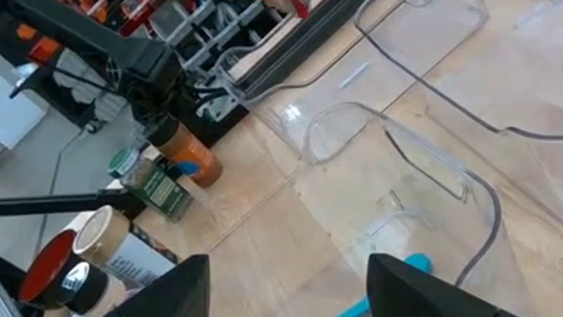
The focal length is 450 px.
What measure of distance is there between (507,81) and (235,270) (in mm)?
294

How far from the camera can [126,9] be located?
2160mm

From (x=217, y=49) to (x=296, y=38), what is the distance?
1630 mm

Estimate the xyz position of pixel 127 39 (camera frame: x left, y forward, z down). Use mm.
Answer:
(201, 584, -154)

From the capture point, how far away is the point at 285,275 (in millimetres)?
394

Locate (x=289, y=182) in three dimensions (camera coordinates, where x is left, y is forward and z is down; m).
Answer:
(-0.008, 0.485, 0.026)

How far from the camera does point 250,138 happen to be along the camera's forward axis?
602mm

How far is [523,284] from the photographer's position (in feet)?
0.893

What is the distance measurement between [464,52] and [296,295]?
0.918 feet

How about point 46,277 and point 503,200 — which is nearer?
point 503,200

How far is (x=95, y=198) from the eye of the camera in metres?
0.628

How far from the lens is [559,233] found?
280 mm

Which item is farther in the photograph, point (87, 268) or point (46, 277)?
point (46, 277)

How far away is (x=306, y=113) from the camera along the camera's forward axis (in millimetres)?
554

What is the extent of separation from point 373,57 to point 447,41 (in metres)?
0.090

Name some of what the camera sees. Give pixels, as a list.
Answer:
- long clear tray [437,219]

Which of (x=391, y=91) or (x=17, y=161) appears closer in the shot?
(x=391, y=91)

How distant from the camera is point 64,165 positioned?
4199mm
